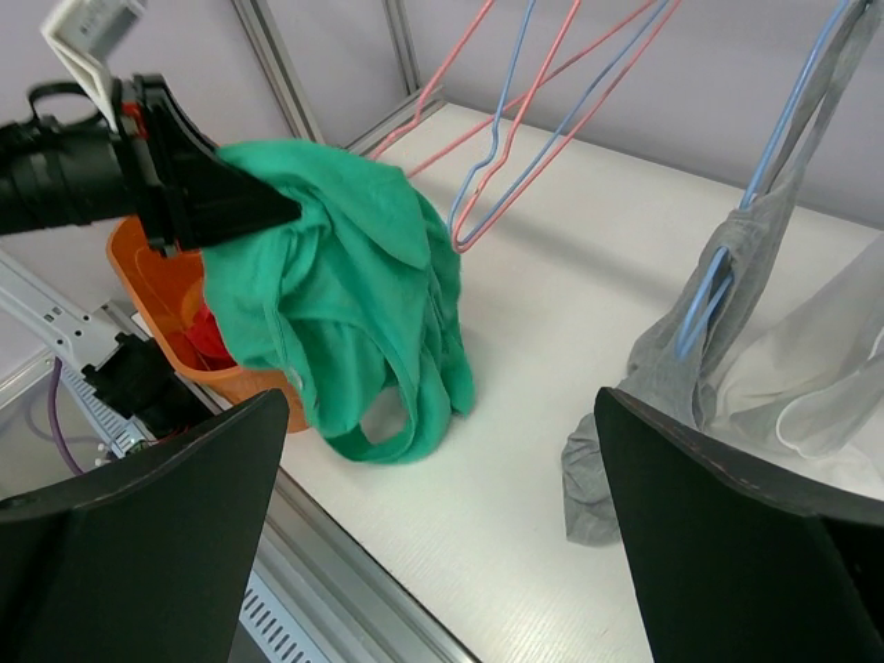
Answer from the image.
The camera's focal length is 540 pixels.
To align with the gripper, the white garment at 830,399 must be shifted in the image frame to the left.
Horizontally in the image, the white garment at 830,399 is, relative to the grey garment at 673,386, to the right.
